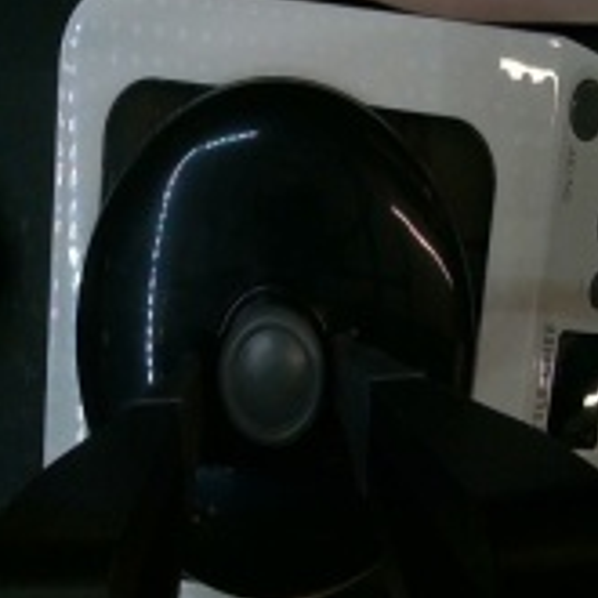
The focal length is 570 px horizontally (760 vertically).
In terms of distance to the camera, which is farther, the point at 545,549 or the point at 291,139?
the point at 291,139

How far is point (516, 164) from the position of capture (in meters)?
0.17

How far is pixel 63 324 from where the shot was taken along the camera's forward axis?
6.36 inches

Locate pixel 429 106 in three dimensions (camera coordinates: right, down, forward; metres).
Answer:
(0.037, -0.041, 0.163)

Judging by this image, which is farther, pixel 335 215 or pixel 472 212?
pixel 472 212

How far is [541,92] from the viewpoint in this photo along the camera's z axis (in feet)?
0.54

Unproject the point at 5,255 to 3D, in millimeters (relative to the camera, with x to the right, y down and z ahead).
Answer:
(-103, -11, 191)

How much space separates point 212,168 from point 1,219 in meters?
0.09

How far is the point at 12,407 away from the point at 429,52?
165mm

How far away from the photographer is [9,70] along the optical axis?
18.4 centimetres

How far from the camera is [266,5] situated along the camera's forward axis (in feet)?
0.52

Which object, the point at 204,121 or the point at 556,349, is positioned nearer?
the point at 204,121

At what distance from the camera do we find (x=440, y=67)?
162mm

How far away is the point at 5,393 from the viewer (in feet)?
0.64

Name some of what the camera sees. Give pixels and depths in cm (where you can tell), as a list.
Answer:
- pot lid (266, 288)
- white stove (128, 56): 15.6 cm

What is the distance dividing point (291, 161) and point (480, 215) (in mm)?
60

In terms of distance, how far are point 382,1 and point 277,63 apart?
0.152 feet

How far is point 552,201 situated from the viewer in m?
0.17
